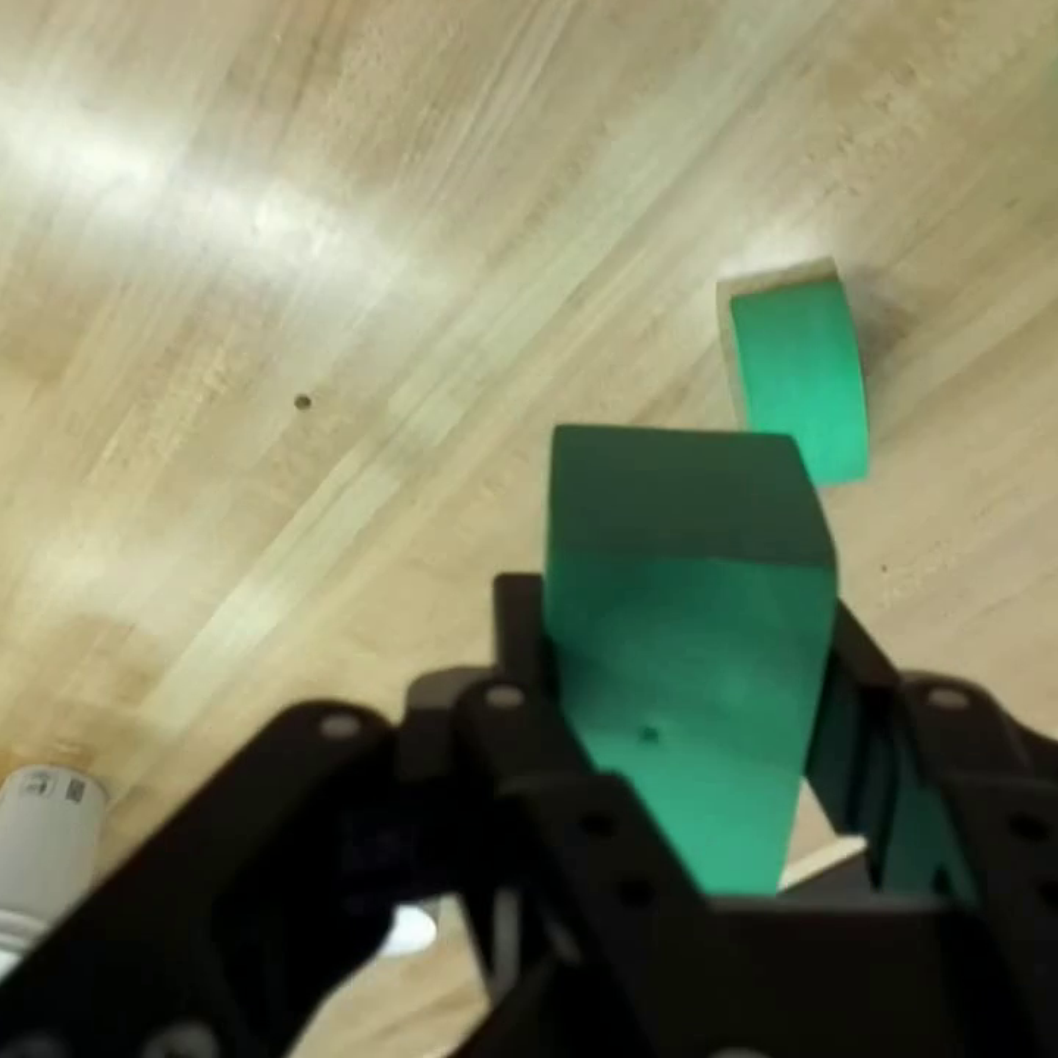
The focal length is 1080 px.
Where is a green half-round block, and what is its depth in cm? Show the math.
Pixel: (803, 381)
Edges: (777, 272), (822, 485)
Span in pixels = √((822 − 777)² + (485 − 272)²) = 218 px
Actual span ≈ 7.4 cm
Distance from the camera = focal length × actual span ÷ span in pixels = 1080 × 7.4 ÷ 218 = 36.7 cm
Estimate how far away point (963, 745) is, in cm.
11.8
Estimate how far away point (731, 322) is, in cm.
36.2
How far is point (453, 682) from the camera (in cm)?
14.0
